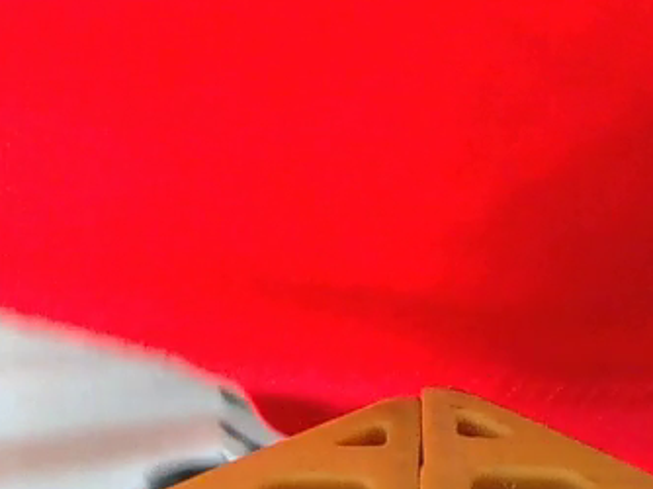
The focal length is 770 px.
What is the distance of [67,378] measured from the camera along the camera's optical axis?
71.4 centimetres

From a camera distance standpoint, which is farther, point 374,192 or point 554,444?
point 374,192

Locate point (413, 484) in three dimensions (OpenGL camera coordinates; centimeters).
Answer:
(0.8, -2.2, -7.2)

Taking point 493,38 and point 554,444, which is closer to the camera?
point 554,444

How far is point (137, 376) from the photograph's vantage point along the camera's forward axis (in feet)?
2.419

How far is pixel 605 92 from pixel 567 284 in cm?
3.3

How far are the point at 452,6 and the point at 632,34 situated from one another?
29 millimetres

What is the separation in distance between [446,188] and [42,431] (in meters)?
0.657

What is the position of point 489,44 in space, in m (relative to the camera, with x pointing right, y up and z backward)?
(0.026, 0.032, -0.119)

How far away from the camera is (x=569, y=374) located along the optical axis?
13.3 centimetres

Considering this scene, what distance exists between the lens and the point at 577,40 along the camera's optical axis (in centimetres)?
11.6

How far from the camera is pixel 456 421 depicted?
8.5 cm

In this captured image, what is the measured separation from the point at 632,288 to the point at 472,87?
0.145 feet

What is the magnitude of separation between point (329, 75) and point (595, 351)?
0.216ft

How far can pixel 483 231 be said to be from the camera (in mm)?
127

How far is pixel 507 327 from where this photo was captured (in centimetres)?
13.3

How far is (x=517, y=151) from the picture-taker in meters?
0.122

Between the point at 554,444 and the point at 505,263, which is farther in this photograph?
the point at 505,263

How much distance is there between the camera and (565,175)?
0.400 feet

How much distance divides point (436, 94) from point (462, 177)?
14 millimetres

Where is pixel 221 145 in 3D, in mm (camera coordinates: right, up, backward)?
(-17, 17, -130)
